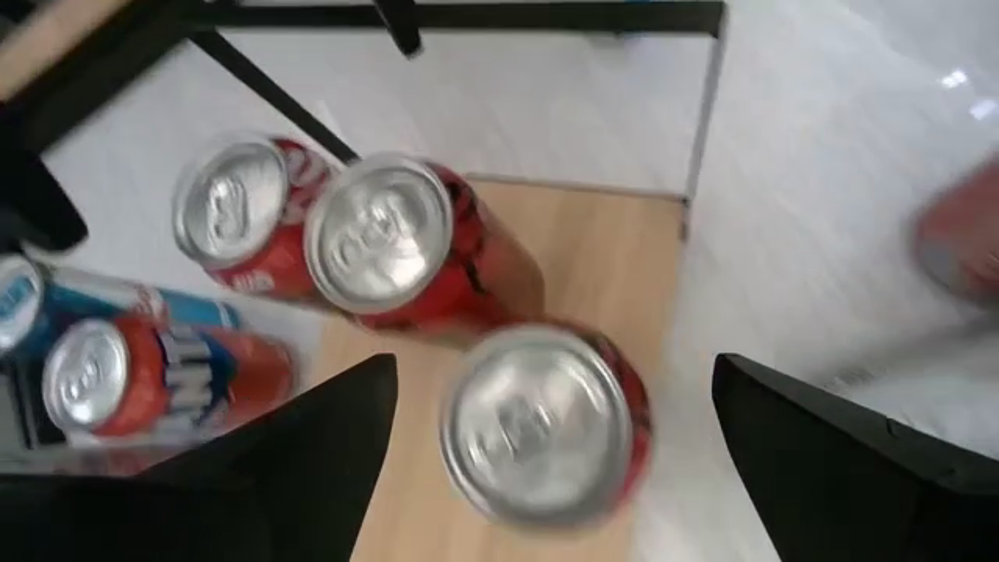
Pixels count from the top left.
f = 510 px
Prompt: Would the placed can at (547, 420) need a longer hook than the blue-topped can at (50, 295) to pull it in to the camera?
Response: No.

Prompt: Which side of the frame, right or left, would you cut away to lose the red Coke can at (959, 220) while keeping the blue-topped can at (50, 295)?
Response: Right.

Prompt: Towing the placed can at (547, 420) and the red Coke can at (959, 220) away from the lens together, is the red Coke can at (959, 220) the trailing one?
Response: No.

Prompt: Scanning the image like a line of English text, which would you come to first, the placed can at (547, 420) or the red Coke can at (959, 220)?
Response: The placed can.

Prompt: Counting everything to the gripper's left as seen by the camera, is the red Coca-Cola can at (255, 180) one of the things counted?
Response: Yes.

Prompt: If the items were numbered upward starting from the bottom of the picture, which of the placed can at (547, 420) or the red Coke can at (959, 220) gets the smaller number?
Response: The placed can.

